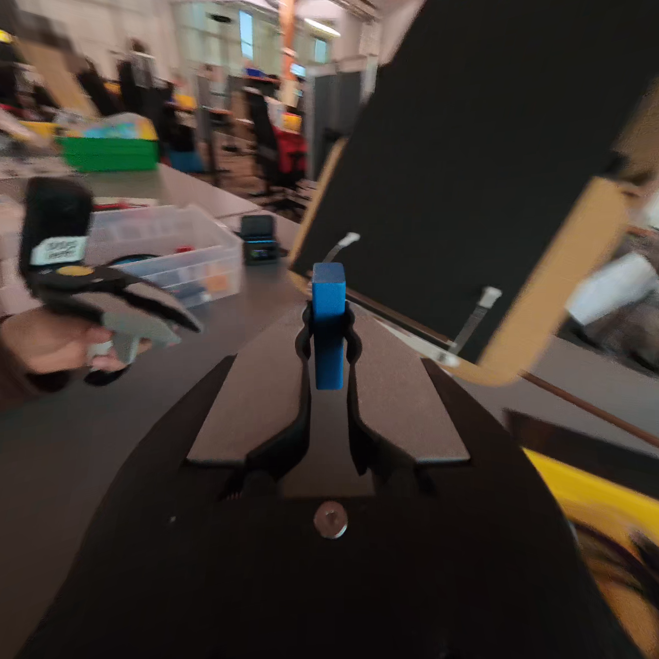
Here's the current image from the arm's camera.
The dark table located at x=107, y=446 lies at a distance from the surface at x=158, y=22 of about 763.8 cm.
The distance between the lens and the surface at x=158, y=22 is 482.5 cm.
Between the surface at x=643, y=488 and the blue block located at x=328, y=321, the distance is 44.1 cm.
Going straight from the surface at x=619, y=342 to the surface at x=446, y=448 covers 275.0 cm.
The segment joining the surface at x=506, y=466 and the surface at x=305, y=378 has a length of 5.6 cm.
